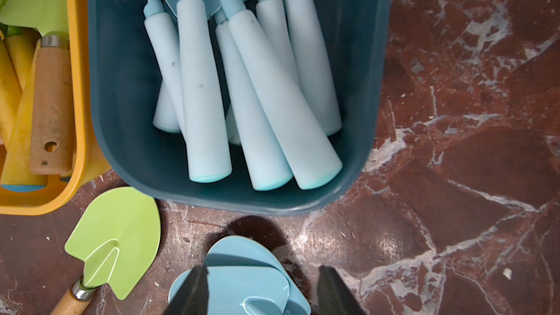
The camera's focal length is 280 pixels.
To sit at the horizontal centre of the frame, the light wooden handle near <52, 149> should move right.
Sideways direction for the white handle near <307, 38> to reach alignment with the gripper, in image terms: left.
